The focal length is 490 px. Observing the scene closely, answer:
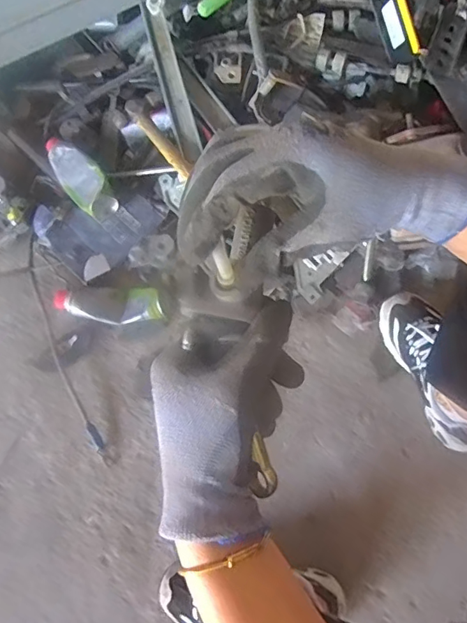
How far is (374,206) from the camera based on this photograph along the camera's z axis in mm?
268

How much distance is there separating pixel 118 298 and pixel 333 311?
395 mm

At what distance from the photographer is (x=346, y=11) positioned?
90.7 cm

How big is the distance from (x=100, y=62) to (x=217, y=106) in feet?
0.99

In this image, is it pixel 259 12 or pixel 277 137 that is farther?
pixel 259 12

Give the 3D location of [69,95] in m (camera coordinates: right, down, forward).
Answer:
(-0.338, -0.445, 1.007)

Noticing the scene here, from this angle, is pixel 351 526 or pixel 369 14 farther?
pixel 369 14

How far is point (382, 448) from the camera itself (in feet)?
2.67

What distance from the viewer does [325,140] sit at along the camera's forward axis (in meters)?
0.26

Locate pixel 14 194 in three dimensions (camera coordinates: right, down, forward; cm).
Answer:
(-41.4, -22.2, 93.3)

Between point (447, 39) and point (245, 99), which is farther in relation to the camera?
point (245, 99)

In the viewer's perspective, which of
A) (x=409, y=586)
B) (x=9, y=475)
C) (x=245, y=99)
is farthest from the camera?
(x=245, y=99)

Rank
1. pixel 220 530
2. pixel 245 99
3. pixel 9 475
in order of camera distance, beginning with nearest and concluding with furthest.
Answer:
1. pixel 220 530
2. pixel 9 475
3. pixel 245 99

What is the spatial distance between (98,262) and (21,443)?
33.7 centimetres

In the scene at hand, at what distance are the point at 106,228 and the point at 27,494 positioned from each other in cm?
47.1

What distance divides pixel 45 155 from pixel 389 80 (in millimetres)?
662

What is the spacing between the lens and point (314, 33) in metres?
0.90

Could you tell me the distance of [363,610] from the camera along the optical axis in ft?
2.45

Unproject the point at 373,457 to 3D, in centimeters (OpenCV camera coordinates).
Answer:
(22.8, 23.8, 80.8)

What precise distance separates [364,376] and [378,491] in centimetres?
18.4

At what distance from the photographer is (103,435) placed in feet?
2.78

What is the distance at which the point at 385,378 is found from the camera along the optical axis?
2.794 ft

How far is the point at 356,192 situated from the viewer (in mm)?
263
